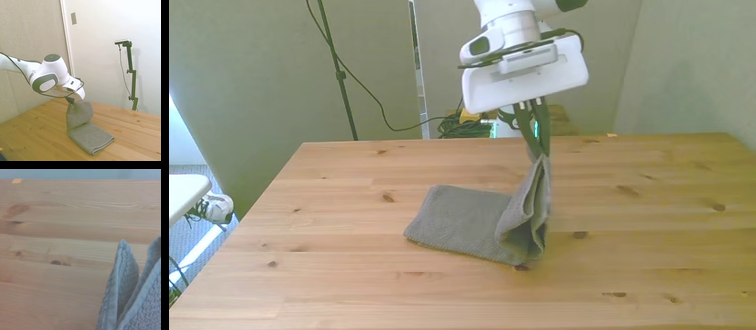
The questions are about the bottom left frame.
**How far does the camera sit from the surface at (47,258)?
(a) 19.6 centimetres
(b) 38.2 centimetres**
(b)

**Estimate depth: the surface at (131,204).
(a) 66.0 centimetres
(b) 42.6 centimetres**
(b)

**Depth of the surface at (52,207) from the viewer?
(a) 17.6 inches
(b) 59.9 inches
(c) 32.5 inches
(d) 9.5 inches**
(a)

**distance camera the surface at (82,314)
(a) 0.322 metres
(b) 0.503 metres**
(a)

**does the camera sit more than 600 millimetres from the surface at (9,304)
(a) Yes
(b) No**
(b)

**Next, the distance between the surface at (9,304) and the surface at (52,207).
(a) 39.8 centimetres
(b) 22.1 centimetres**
(b)

